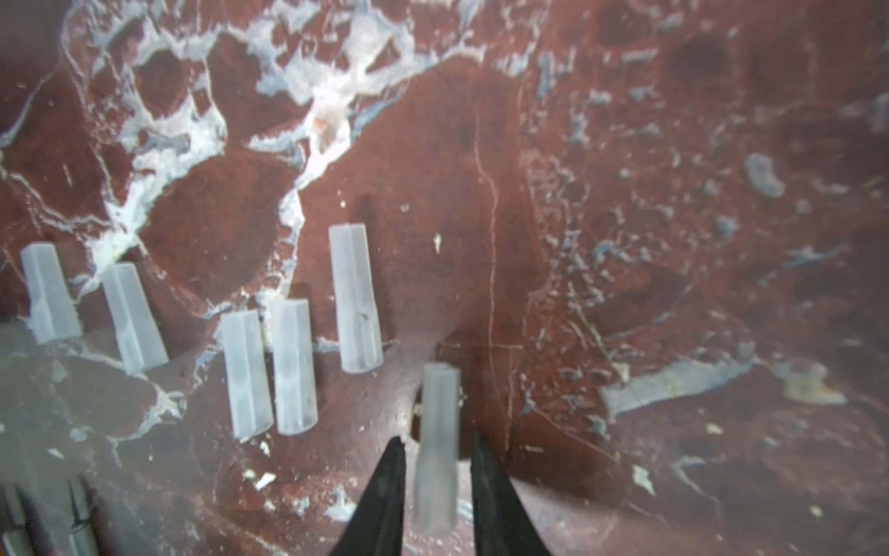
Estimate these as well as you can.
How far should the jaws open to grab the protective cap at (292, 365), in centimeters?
1.3
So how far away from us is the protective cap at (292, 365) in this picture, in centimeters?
10.2
